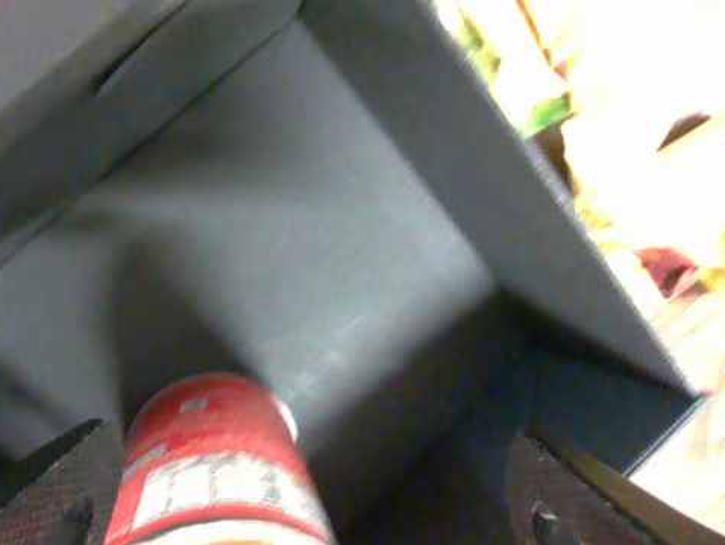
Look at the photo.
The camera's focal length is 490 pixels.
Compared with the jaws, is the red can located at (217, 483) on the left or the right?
Left
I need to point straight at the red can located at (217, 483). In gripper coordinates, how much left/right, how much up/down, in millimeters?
Left by 21 mm, then down by 24 mm
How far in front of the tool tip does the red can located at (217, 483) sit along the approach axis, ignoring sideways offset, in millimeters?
12 mm
